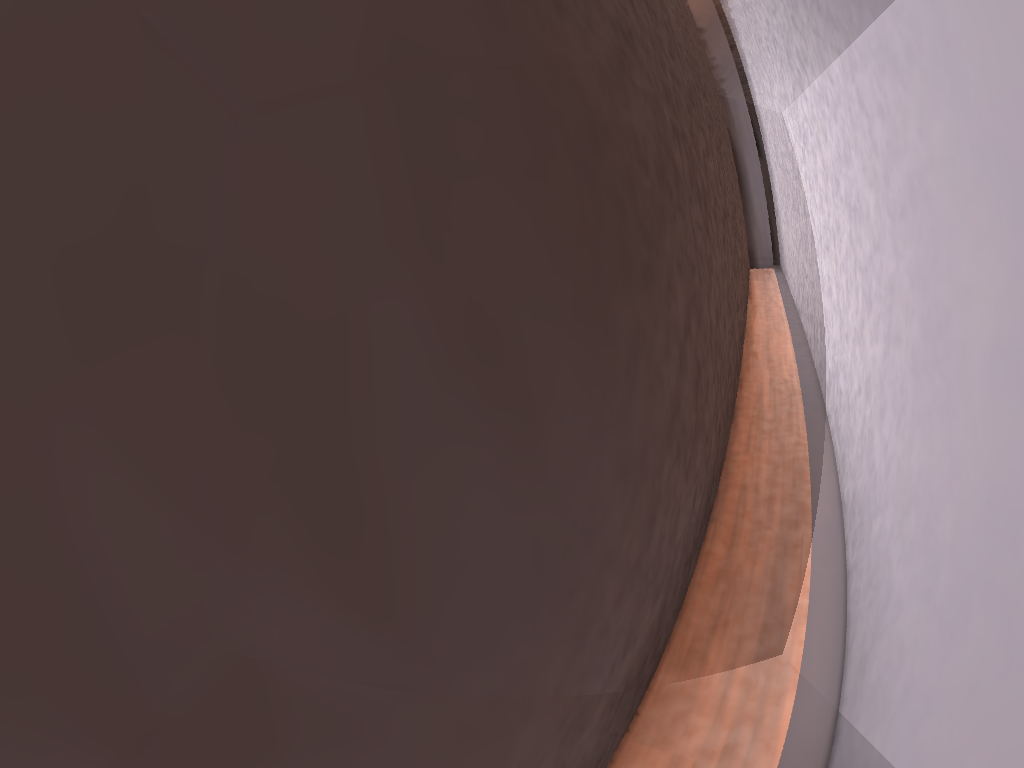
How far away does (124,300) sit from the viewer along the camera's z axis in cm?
6.4

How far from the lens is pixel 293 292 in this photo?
10.5 centimetres

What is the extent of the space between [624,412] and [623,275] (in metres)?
0.116

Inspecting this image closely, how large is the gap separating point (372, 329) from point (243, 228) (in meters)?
0.055

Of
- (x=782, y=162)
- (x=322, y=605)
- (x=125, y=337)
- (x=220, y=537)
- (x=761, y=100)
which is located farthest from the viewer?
(x=761, y=100)

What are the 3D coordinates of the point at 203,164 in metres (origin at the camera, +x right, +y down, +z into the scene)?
(-0.085, -0.060, 0.075)

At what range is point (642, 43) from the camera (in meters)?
0.465

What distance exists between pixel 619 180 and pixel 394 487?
320 millimetres

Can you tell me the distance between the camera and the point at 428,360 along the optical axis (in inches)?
5.95

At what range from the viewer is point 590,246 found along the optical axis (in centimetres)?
26.8

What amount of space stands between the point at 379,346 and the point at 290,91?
0.096m

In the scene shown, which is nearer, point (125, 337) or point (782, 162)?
point (125, 337)

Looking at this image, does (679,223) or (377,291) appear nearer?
(377,291)

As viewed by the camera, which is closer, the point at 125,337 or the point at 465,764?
the point at 125,337

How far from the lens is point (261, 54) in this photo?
0.079 m

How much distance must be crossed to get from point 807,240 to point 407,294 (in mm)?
2203

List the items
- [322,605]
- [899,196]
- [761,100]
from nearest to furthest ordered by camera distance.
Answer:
[322,605], [899,196], [761,100]

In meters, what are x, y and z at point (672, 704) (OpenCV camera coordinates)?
(0.305, 0.608, 0.545)

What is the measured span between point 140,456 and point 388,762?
175 millimetres

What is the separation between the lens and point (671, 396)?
1.550 ft

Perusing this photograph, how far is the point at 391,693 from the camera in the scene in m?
0.131

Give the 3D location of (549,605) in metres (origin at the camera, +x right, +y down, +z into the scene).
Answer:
(0.025, 0.148, 0.238)

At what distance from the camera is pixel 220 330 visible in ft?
0.285
